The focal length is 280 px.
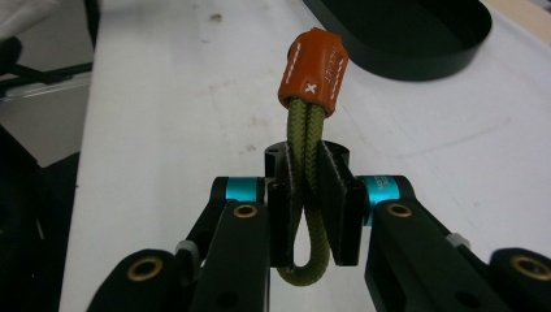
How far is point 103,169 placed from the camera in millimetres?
264

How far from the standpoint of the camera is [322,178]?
0.090 m

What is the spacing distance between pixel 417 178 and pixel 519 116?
11.9 cm

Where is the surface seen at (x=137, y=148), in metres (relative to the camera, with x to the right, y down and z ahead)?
(-0.135, -0.008, 0.274)

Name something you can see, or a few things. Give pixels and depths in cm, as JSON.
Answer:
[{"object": "orange leather cap", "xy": [313, 73], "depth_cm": 9.6}]

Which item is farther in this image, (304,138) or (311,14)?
(311,14)

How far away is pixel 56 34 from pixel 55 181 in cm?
182.8

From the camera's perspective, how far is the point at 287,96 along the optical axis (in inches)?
3.90

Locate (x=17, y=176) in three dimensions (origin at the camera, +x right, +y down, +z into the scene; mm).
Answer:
(-378, 29, 411)

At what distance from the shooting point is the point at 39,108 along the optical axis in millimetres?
1375

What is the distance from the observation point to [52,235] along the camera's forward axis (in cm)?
38.0

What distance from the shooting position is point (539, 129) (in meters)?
0.241

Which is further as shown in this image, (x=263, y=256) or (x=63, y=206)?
(x=63, y=206)

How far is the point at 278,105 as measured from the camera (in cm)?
28.8

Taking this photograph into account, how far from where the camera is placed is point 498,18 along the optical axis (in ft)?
1.097

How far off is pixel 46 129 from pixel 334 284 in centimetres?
156.9

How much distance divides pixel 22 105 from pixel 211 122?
1.652m

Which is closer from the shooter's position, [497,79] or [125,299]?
[125,299]
